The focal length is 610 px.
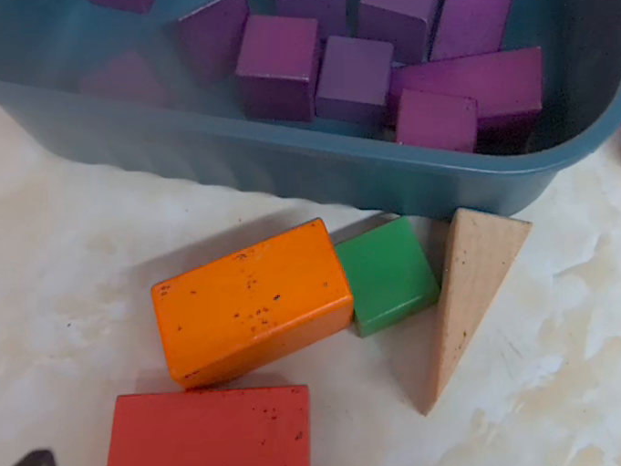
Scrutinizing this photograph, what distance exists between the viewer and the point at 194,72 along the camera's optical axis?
25.9 centimetres

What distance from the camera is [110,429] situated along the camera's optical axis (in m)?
0.219

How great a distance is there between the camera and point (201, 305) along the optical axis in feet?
0.662

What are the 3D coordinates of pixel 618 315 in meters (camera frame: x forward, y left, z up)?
(0.219, -0.111, -0.027)

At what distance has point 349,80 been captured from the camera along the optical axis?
24.3cm

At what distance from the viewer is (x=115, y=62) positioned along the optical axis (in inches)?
10.01

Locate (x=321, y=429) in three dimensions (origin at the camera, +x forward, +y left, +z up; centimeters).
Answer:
(21.3, -0.5, -5.8)

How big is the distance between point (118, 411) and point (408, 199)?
0.111 metres

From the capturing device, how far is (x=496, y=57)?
23.3 cm

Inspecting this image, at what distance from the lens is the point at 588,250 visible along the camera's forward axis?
0.228 metres

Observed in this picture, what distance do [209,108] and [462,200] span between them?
11.5cm

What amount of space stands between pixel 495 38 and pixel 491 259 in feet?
0.340

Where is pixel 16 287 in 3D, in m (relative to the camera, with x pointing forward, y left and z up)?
(0.239, 0.105, -0.016)

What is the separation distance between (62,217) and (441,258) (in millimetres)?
145

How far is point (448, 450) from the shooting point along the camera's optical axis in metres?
0.208

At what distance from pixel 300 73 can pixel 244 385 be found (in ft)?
0.347

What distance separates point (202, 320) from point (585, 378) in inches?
5.11

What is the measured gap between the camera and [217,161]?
0.213 m
